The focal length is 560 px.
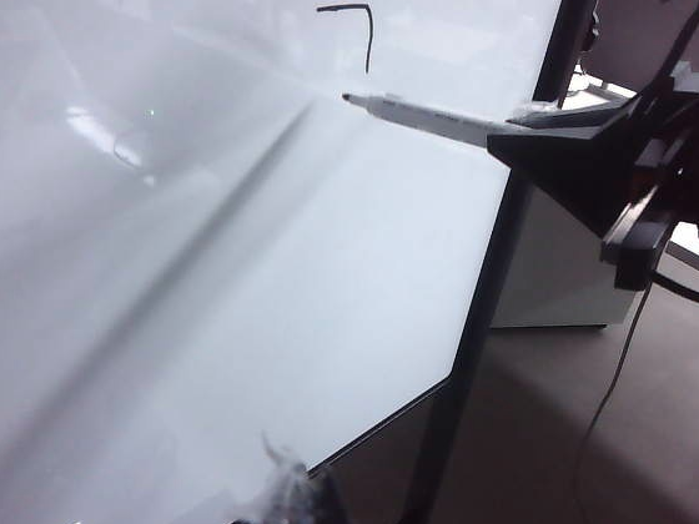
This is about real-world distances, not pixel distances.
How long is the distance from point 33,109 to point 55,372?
0.503 feet

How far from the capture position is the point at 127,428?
1.279ft

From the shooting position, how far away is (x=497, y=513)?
1.391 metres

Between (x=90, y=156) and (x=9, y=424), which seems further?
(x=9, y=424)

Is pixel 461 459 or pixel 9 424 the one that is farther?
pixel 461 459

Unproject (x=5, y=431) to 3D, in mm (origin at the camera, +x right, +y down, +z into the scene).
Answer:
(-194, 96, 327)

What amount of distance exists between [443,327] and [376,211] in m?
0.250

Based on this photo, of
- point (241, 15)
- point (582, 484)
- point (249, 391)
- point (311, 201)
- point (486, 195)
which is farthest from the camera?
point (582, 484)

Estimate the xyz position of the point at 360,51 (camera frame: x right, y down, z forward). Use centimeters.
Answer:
(0.7, -13.6, 36.6)

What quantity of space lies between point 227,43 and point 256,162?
7.5 cm

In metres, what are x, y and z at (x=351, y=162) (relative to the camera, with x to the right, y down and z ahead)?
(0.001, -0.073, 0.413)

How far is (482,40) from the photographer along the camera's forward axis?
0.447m

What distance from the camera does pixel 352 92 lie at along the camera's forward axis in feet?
1.247

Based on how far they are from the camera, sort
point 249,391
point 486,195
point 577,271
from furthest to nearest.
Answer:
1. point 577,271
2. point 486,195
3. point 249,391

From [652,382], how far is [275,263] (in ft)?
5.917

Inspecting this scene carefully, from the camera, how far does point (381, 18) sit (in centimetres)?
36.4

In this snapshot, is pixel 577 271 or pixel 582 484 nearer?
pixel 582 484

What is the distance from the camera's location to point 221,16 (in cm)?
29.2

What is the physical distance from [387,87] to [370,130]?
0.104ft

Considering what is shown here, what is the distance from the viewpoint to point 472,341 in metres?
0.724

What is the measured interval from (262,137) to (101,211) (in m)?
0.102

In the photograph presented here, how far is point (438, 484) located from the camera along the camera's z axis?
3.004 feet

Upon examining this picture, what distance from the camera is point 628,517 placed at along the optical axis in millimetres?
1424
